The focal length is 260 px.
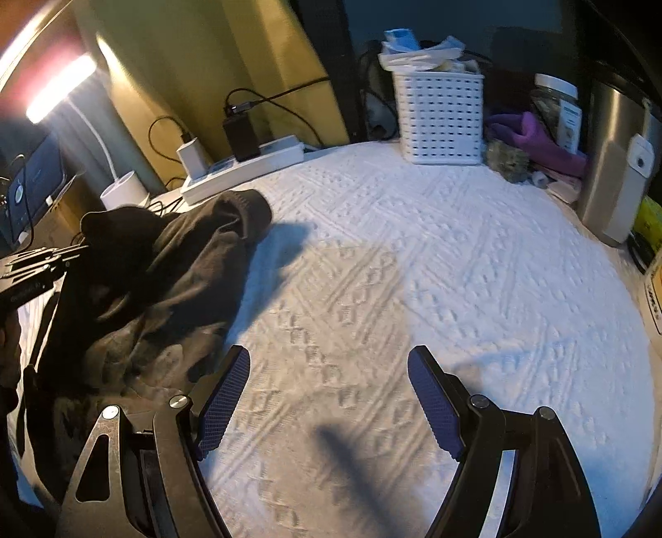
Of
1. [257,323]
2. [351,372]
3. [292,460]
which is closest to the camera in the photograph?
[292,460]

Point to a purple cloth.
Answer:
(538, 140)

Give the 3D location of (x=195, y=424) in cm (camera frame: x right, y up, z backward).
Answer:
(-4.2, -4.4, -6.3)

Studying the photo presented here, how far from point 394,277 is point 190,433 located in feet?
0.488

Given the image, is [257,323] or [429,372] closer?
[429,372]

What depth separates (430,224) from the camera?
0.195m

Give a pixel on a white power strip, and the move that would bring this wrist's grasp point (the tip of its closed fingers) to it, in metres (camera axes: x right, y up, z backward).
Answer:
(248, 165), offset (-0.112, 0.199, -0.183)

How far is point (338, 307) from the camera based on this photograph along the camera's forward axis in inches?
6.46

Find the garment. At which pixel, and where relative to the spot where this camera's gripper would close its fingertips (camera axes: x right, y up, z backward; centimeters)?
[178, 273], offset (-12.5, 4.5, -5.4)

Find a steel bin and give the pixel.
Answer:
(616, 165)

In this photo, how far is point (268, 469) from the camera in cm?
10.6

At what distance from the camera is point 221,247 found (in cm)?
17.8

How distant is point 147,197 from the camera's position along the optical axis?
38.1 centimetres

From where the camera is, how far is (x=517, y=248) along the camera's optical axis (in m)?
0.159

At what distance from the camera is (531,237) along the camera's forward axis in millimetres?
162

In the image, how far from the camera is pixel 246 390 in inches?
5.45

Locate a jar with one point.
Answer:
(556,107)

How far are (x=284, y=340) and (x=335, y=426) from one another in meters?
0.063

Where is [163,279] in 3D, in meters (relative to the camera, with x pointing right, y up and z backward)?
(-0.137, 0.004, -0.180)

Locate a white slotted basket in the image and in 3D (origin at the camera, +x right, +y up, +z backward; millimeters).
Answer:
[440,116], at (119, 180, -210)

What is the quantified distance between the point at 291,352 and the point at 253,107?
13.65 inches

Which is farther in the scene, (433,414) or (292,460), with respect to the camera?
(292,460)

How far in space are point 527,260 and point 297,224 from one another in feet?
0.658
